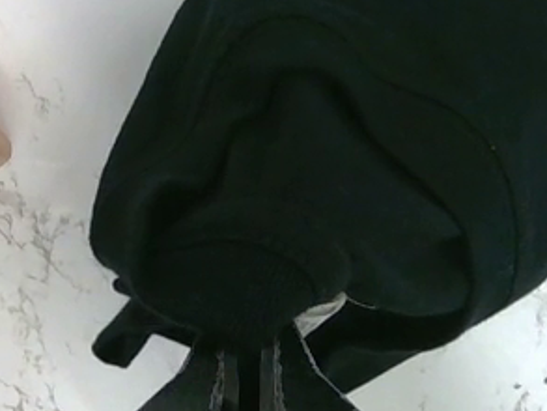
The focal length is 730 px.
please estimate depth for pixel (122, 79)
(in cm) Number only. 30.0
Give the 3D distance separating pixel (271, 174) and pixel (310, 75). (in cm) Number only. 3.1
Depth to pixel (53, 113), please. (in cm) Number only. 30.0
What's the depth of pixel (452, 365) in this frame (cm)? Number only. 30.4
